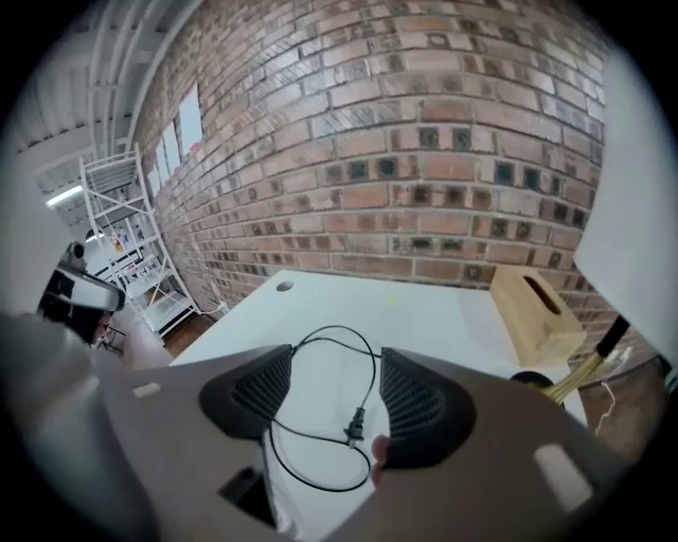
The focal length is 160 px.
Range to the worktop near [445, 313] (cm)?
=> 30.2
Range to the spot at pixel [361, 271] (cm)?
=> 46.1
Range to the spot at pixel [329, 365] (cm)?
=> 24.4
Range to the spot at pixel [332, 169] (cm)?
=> 35.1
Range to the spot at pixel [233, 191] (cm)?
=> 49.5
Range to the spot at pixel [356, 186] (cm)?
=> 35.3
